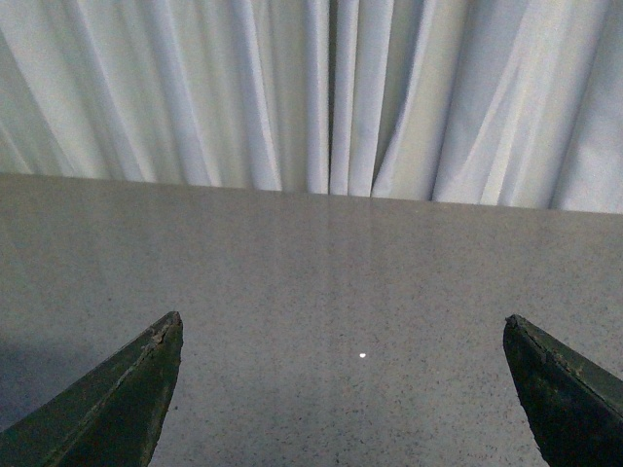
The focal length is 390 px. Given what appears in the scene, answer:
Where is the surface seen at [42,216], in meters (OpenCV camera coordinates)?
(-0.459, -0.037, 0.653)

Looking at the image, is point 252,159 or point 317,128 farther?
point 252,159

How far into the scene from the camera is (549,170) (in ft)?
1.993

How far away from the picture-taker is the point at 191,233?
1.945ft

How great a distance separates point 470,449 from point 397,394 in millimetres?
70

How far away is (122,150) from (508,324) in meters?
0.780

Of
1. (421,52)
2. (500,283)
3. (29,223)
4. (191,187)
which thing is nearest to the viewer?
(500,283)

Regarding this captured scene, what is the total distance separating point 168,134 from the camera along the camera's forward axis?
2.336 feet

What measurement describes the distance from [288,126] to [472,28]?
30.6cm

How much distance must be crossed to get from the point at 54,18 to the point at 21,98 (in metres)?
0.174

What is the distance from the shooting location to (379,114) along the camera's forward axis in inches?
22.89

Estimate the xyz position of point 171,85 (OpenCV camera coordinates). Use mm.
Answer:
(-233, -254, 640)

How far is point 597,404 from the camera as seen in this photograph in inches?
2.76

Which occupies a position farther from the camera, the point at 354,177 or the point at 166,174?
the point at 166,174

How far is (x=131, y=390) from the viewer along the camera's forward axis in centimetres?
7.5

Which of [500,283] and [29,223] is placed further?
[29,223]

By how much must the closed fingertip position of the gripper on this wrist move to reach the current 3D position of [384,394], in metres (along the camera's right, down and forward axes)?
(0.057, 0.117, 0.244)

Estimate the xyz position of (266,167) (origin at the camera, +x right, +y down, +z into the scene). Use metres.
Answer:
(-0.082, -0.126, 0.694)

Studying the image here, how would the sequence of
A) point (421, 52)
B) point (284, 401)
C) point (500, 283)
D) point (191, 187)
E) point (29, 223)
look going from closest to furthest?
point (284, 401)
point (500, 283)
point (421, 52)
point (29, 223)
point (191, 187)

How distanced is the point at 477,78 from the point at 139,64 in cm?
53.6

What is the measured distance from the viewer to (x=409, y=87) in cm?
54.4

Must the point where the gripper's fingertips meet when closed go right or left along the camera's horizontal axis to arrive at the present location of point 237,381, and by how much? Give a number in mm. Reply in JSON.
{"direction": "left", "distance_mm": 77}

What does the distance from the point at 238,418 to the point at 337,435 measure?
0.085m

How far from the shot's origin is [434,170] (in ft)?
2.119

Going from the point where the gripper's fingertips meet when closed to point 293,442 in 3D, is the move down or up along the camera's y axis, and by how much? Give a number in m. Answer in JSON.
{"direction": "down", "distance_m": 0.141}

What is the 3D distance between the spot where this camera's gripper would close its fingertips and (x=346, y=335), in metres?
0.318

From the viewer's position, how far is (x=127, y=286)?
0.485 metres
